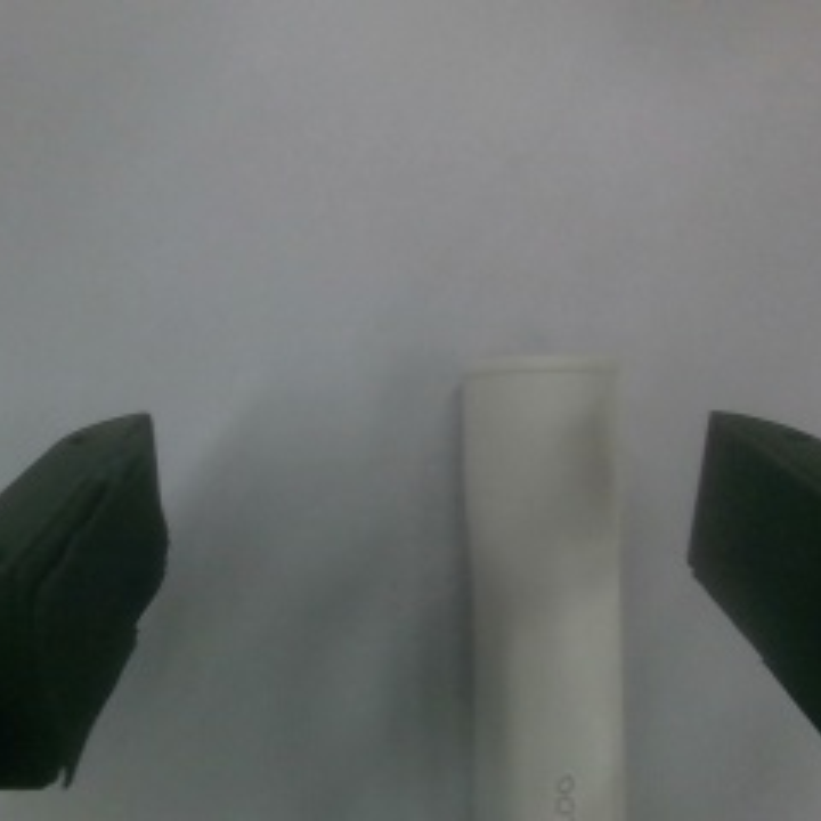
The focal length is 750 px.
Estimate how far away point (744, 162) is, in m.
0.139
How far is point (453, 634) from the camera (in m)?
0.132
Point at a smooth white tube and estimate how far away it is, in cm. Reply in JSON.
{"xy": [538, 401], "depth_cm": 12.0}
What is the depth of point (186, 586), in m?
0.129
